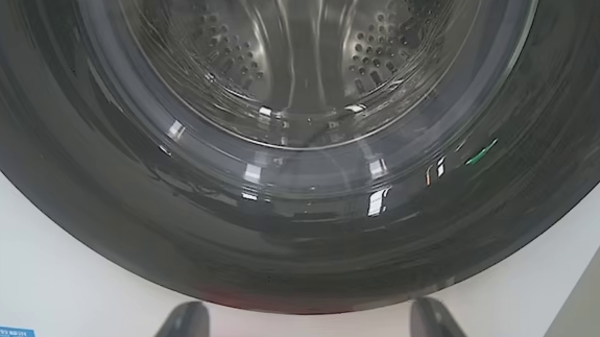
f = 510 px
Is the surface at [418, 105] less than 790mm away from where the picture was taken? Yep
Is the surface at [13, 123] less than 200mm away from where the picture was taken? Nope
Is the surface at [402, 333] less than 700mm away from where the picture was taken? Yep
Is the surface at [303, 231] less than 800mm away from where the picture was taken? Yep
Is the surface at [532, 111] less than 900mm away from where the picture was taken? Yep
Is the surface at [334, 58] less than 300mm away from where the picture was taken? Nope
